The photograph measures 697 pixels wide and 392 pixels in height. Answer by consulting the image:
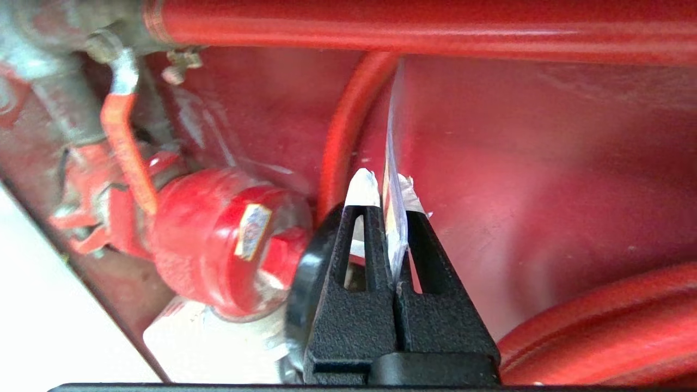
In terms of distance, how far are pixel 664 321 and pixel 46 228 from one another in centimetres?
41.8

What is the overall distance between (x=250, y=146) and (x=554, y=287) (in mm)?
275

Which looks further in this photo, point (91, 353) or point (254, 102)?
point (91, 353)

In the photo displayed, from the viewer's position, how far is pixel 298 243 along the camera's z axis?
23.9 centimetres

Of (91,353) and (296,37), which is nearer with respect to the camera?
(296,37)

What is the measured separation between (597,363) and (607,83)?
0.13 metres

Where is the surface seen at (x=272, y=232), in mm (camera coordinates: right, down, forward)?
(-53, 24, 238)

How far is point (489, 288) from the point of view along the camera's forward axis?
0.904 feet

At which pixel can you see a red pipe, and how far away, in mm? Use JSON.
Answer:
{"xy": [414, 25], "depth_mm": 127}

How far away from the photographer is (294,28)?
5.82 inches

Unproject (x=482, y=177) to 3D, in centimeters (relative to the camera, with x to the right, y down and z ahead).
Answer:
(8.4, -1.3, 22.6)

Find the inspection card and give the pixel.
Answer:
[391,158]

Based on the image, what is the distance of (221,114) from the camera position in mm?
325

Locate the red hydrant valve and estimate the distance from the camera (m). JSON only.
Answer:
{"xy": [217, 239], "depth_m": 0.218}

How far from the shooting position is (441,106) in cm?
21.4

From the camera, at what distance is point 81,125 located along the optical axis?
0.27 m

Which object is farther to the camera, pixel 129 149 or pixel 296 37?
pixel 129 149

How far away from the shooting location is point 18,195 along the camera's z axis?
0.28 m

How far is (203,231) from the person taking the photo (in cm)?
22.1

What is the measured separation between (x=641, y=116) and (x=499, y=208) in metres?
0.09
